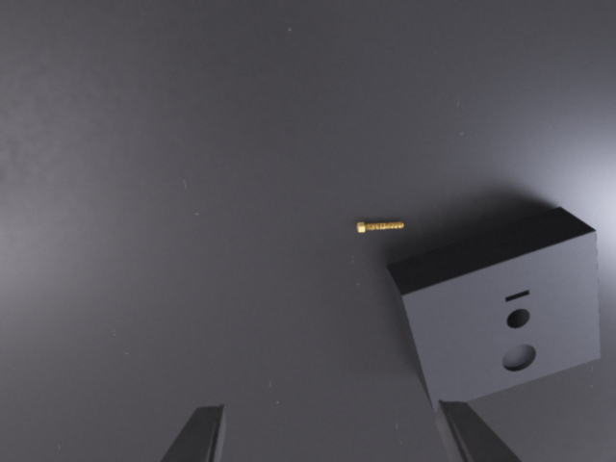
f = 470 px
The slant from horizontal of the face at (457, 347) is 0°.
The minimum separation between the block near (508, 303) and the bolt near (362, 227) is 34 millimeters.
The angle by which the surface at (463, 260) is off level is 90°.
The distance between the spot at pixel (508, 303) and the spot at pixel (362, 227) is 138 millimeters.
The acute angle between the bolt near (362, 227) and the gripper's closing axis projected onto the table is 1°.
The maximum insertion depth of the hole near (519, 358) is 6 millimeters.
